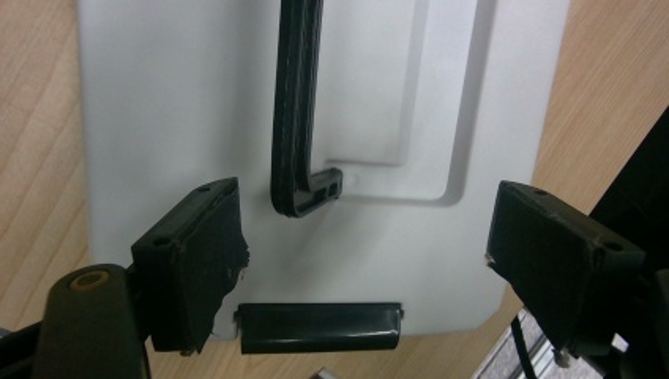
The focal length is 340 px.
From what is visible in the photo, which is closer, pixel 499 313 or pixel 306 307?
pixel 306 307

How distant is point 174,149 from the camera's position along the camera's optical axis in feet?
0.403

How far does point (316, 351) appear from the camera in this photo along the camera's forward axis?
0.147 m

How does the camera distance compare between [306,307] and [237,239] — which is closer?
[237,239]

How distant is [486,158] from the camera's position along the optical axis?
0.471 ft

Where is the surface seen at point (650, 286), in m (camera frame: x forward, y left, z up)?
(0.066, -0.061, -0.019)

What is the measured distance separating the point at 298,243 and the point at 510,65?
0.111 metres

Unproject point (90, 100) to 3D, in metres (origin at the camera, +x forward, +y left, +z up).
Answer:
(0.115, 0.083, 0.030)

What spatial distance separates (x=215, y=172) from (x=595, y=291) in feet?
0.381

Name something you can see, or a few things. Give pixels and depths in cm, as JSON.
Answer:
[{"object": "grey bin lid", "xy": [237, 119], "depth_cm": 12.5}]

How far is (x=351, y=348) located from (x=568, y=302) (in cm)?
9.8

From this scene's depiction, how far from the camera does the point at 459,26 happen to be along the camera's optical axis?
134mm

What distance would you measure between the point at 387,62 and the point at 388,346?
0.120 m

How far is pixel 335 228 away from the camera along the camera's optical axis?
0.460 ft

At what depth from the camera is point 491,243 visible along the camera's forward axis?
0.101 meters

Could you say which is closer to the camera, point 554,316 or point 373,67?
point 554,316

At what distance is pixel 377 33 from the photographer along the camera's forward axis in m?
0.129

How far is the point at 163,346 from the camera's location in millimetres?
71
